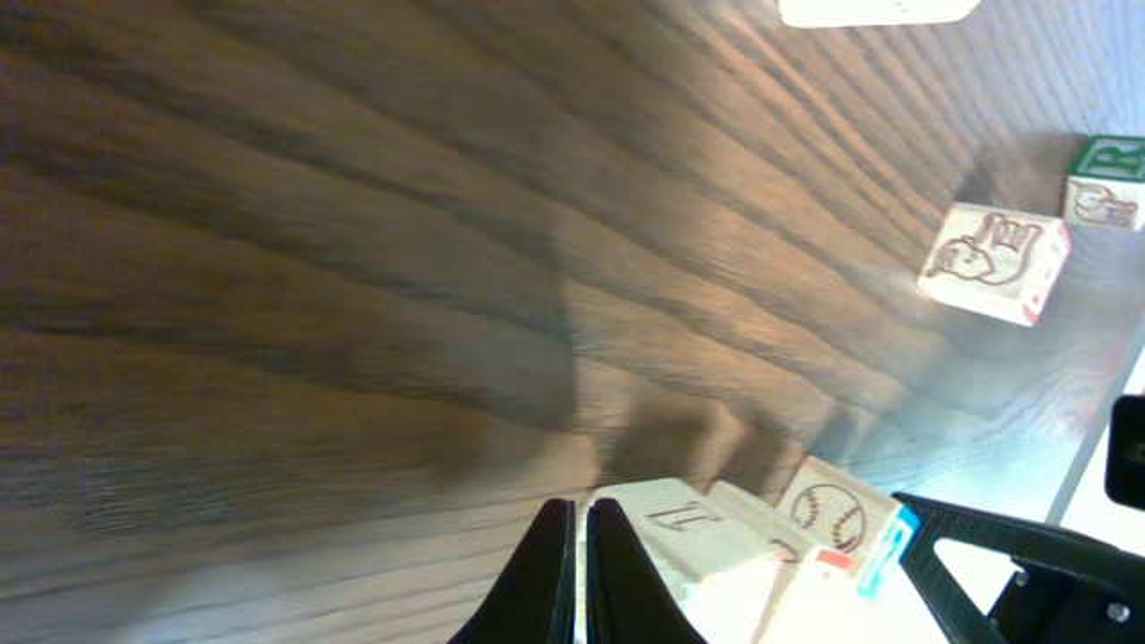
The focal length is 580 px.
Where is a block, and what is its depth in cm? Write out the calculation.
Position in the image: (999, 251)
Edge pixels: (980, 313), (1008, 212)
Size in the image = sqrt((1008 - 980)**2 + (313 - 212)**2) = 105 px
Actual size ~ 3.4 cm
Depth = focal length * actual size / size in the image = 580 * 3.4 / 105 = 18.8 cm
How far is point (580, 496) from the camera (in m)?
0.12
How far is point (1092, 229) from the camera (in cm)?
35.3
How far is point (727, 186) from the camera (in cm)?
11.8
